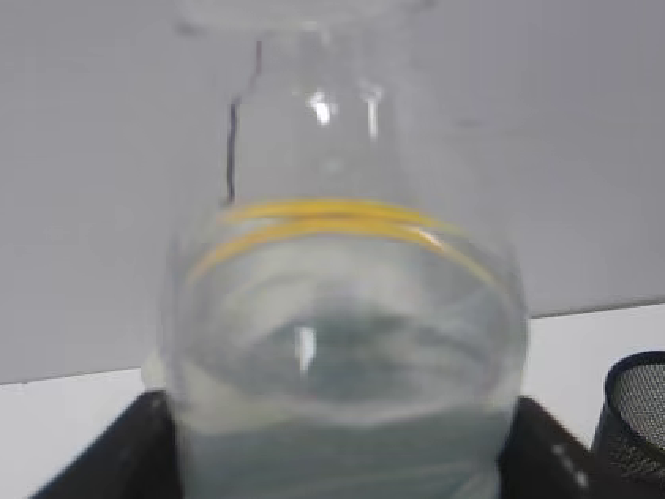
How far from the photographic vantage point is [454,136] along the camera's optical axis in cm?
49.7

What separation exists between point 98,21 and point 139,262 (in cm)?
15.2

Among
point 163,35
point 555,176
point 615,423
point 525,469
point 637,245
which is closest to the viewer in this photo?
point 525,469

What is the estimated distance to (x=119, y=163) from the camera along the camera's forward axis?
0.445 meters

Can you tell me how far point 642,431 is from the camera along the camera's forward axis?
0.399m

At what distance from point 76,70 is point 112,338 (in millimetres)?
182

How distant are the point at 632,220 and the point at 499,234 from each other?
10.7cm

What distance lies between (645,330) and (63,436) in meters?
0.416

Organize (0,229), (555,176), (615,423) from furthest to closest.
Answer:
(555,176)
(0,229)
(615,423)

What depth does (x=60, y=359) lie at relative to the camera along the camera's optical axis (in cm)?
50.6

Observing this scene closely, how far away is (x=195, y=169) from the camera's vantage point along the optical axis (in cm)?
45.9

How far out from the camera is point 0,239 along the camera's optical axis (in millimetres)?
452

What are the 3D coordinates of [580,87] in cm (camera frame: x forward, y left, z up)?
(50.2, -15.9, 10.4)

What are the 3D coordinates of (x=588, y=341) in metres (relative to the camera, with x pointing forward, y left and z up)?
(0.574, -0.187, -0.067)

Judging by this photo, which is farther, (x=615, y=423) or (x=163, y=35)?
(x=163, y=35)

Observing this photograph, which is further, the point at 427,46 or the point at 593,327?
the point at 593,327

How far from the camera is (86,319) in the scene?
0.496 m

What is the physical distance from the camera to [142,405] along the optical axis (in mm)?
110

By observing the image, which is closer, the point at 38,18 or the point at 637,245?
the point at 38,18

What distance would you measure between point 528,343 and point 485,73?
0.666 ft

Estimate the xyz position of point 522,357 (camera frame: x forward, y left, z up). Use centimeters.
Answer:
(55.0, -13.3, -7.6)

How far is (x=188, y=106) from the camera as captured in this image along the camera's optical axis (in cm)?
43.7

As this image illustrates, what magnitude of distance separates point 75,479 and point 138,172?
37.8 centimetres
